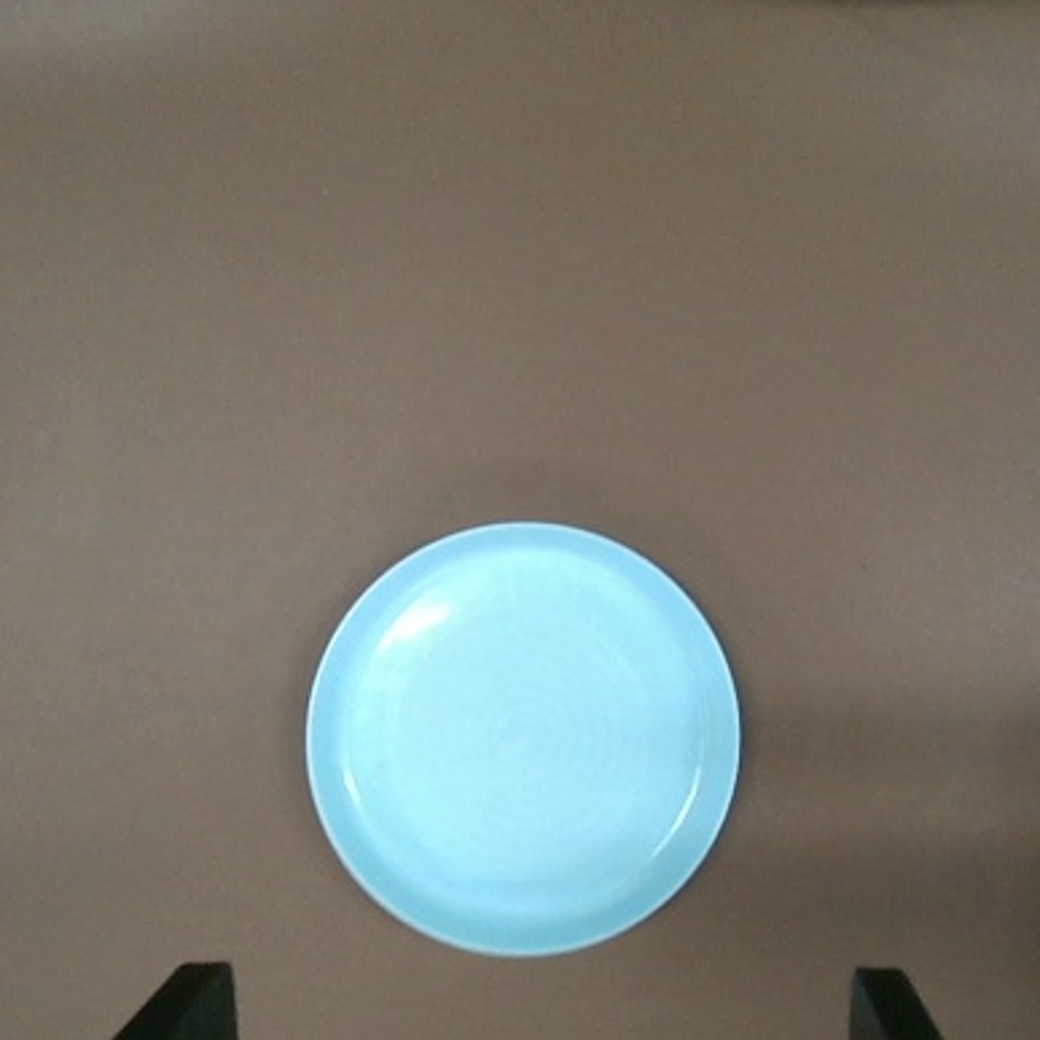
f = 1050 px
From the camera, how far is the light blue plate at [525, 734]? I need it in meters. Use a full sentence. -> Seen from the camera, the light blue plate at [525, 734] lies at a depth of 0.461 meters.
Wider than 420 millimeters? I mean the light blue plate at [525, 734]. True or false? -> false
